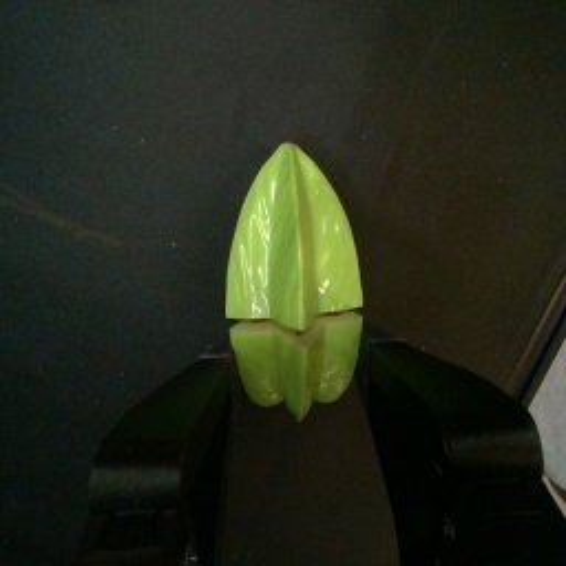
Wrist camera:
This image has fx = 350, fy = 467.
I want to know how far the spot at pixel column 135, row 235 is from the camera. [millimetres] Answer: Maybe 149 millimetres.
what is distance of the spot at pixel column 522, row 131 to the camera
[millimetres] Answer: Maybe 154 millimetres.
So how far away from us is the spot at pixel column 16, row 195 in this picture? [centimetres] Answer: Around 14.1 centimetres.
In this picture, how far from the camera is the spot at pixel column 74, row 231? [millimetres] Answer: Roughly 146 millimetres.
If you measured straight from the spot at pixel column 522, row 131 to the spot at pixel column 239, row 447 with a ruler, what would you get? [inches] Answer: Close to 6.9 inches.
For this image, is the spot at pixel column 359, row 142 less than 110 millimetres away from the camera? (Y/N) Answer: N.
